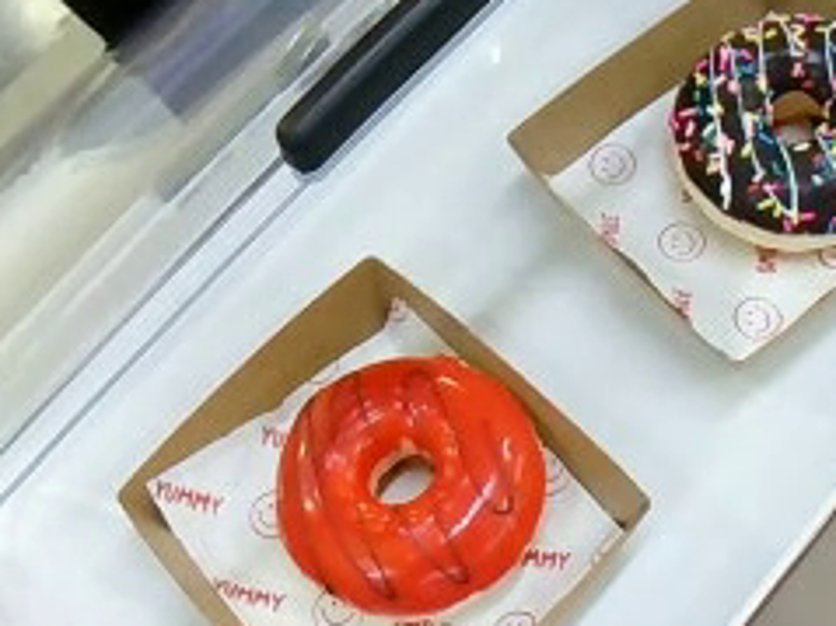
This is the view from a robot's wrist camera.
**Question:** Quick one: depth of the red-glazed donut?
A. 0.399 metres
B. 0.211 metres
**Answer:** A.

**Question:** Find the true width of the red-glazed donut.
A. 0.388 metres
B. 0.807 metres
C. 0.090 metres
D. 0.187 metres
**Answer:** C.

